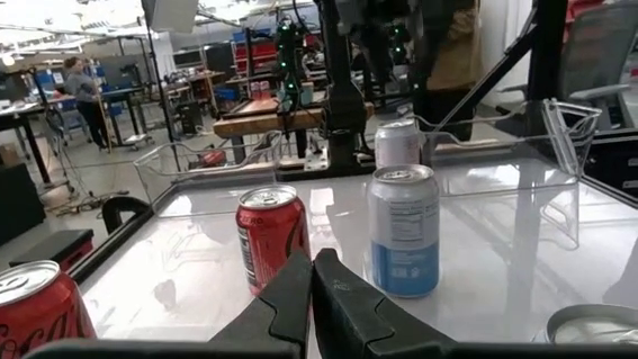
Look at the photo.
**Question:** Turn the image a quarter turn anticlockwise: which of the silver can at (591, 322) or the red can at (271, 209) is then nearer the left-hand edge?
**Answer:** the red can

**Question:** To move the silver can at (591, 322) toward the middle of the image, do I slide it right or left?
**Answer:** left

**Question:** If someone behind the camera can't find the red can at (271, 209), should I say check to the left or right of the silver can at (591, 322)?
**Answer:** left

